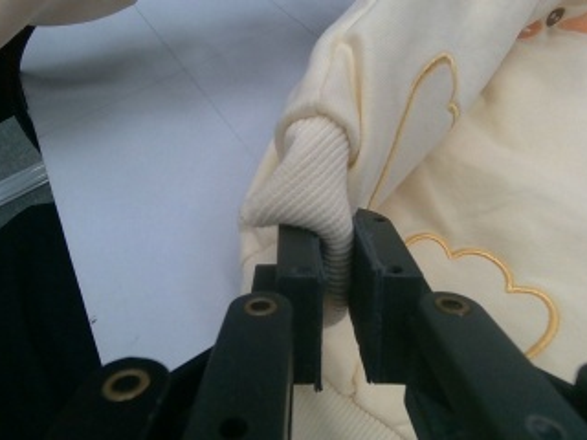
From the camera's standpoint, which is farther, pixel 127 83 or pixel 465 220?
pixel 127 83

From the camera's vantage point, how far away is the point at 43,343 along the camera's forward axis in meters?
0.255

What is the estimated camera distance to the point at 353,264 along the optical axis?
0.309 feet

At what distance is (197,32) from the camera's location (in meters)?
0.311

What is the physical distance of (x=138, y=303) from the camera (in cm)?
18.5

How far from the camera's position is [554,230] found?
0.164m

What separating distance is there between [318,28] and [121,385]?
292mm

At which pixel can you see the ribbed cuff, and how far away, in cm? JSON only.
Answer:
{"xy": [310, 173], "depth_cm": 9.2}

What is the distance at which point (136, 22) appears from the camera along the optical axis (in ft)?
1.083

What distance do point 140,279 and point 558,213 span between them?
190 mm

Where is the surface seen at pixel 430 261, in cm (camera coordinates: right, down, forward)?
(5.8, 1.8, 16.9)

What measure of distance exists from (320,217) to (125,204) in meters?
0.164

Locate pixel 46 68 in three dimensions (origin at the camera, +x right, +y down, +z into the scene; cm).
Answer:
(-19.1, -11.7, 30.7)

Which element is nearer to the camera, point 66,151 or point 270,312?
point 270,312

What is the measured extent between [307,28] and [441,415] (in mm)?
290

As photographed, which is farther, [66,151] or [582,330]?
[66,151]

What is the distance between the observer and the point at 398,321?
0.245 ft

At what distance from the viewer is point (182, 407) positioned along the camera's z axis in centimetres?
6.0
